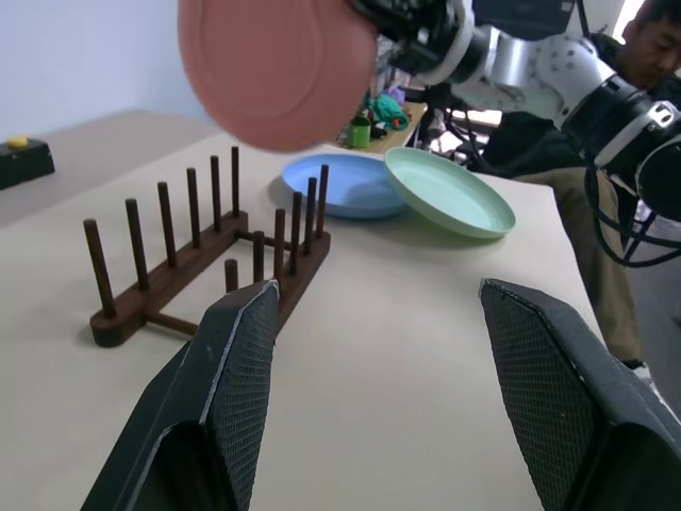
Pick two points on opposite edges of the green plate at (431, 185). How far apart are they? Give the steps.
Actual span ~ 19.2 cm
Opposite edges: (385, 161), (511, 228)
Span in the image = sqrt((511 - 385)**2 + (228 - 161)**2) = 143 px
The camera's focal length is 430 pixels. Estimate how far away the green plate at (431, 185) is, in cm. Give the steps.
Distance = focal length * actual span / span in the image = 430 * 19.2 / 143 = 57.7 cm
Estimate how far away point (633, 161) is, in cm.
33.7
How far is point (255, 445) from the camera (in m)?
0.080
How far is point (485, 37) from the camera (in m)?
0.352
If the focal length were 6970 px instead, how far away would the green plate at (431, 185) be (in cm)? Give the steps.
Distance = focal length * actual span / span in the image = 6970 * 19.2 / 143 = 935.8 cm
